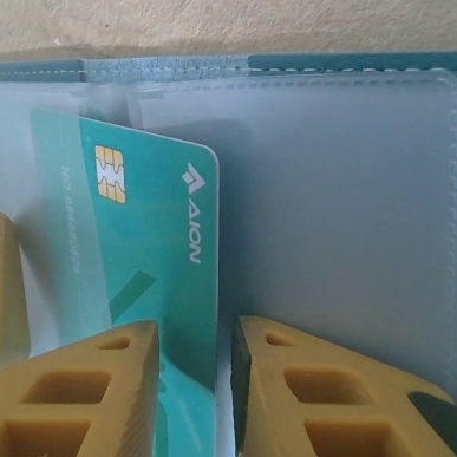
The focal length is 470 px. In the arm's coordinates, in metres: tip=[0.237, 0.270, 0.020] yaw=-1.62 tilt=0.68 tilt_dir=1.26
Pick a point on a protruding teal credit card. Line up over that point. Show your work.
Protruding teal credit card: at (164, 246)
Where the gripper would land: (200, 339)
Offset right in the image ≈ -0.006 m
Offset up in the image ≈ 0.021 m
Image right, in the arm's axes = (cos(yaw), sin(yaw)) = (cos(-1.62), sin(-1.62)) = (-0.049, -0.999)
Image up, in the arm's axes = (-sin(yaw), cos(yaw)) = (0.999, -0.049)
Move = offset right · image right + offset up · image up = -0.006 · (-0.049, -0.999) + 0.021 · (0.999, -0.049) = (0.021, 0.005) m
New position = tip + move = (0.237, 0.270) + (0.021, 0.005) = (0.258, 0.275) m
Length of the move = √(0.021² + 0.005²) = 0.022 m
Lined up to begin with (within 0.02 m)? 0.022 ≥ 0.02, so no
